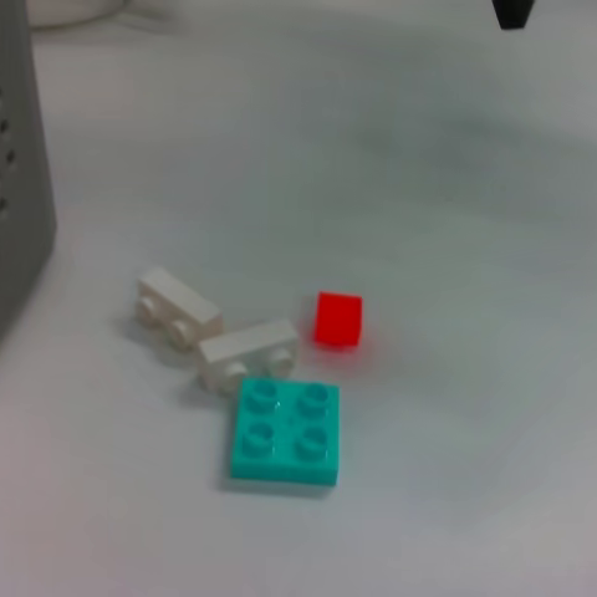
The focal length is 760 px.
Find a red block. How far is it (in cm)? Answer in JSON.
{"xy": [340, 311], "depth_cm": 26.0}
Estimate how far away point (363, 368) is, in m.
0.256
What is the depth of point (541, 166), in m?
0.355
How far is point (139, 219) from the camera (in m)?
0.302
